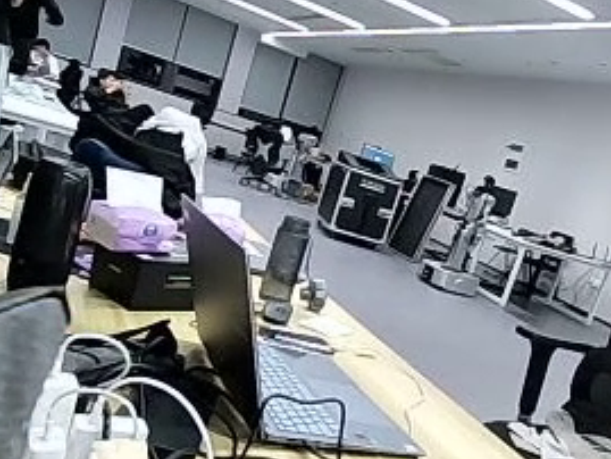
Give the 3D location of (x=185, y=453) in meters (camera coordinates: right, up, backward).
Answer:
(-0.126, -0.236, -0.719)

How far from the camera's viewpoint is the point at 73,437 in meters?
0.57

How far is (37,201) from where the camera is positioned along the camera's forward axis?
3.432ft

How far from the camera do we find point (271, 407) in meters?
0.90

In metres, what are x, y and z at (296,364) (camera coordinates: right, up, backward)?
(-0.015, -0.220, -1.111)

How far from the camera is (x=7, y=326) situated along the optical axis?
0.271 feet

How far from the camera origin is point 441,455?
0.93 metres

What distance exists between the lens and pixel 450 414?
1.11 meters

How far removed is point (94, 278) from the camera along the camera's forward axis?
1180 mm

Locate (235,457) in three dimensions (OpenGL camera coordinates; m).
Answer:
(-0.078, -0.252, -0.748)

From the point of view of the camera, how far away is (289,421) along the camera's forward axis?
0.88 metres

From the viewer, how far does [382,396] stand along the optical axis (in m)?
1.10
